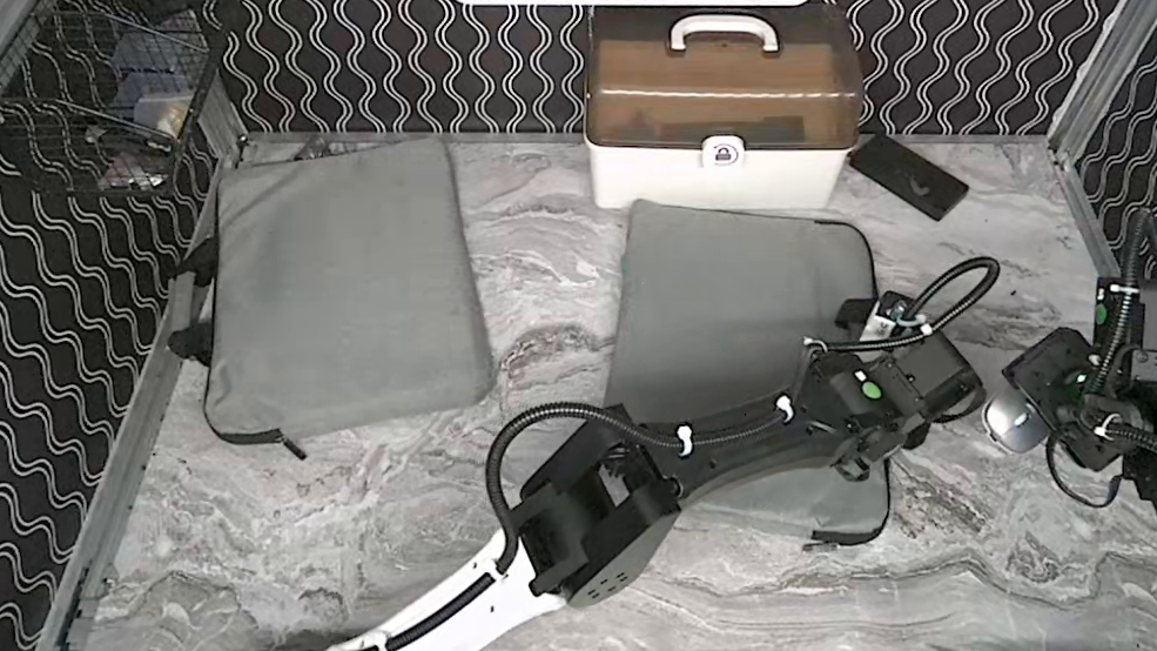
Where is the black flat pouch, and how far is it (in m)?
(913, 181), 1.155 m
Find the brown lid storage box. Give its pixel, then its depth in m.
(720, 107), 1.129 m
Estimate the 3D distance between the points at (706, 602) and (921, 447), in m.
0.286
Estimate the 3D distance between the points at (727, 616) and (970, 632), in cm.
22.9
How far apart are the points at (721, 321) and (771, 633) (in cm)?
33.1
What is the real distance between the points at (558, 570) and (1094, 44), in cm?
97.9
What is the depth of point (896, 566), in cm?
86.6
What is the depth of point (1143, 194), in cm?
109.0
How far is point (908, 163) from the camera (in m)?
1.183
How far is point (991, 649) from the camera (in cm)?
81.6
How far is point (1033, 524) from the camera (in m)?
0.891
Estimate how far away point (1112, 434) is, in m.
0.562
